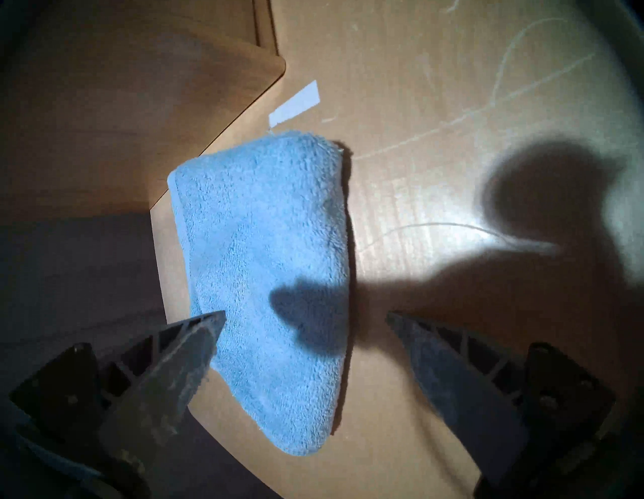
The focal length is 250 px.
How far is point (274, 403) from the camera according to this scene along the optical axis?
0.15 m

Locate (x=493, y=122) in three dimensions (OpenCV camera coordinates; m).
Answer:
(0.065, -0.046, 0.080)

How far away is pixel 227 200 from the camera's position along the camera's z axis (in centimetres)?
16.9

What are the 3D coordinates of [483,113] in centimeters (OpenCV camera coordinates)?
(6.2, -5.1, 8.2)

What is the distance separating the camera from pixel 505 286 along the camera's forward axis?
0.278 ft

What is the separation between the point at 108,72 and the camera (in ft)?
0.32

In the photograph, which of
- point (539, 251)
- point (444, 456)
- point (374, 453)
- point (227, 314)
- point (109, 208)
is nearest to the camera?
point (539, 251)

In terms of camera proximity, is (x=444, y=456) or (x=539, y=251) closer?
(x=539, y=251)

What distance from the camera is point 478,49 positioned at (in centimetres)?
7.7

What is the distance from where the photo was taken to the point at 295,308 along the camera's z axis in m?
0.14

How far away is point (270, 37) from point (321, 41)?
0.05 meters

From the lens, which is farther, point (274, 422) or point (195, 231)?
point (195, 231)

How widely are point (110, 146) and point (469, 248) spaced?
0.25 meters

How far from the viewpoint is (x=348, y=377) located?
0.14 meters

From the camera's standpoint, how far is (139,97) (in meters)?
0.13

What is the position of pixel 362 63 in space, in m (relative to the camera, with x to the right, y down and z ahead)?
(0.021, -0.091, 0.111)

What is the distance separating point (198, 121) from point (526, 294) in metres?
0.23

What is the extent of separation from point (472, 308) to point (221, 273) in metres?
0.17

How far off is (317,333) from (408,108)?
0.12 m

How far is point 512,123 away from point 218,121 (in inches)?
7.55

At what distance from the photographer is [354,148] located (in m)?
0.12

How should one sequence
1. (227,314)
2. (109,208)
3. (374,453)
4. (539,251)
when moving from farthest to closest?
1. (109,208)
2. (227,314)
3. (374,453)
4. (539,251)
